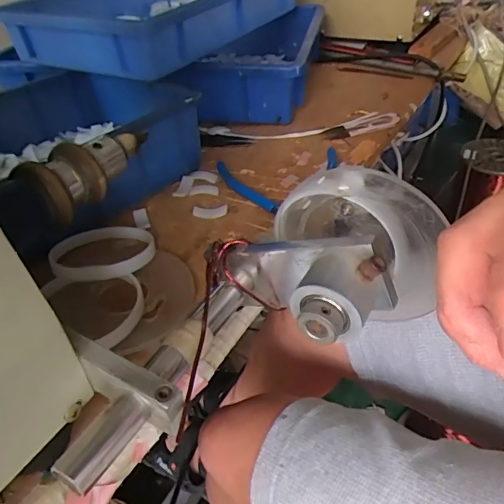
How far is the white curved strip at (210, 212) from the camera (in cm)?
42.9
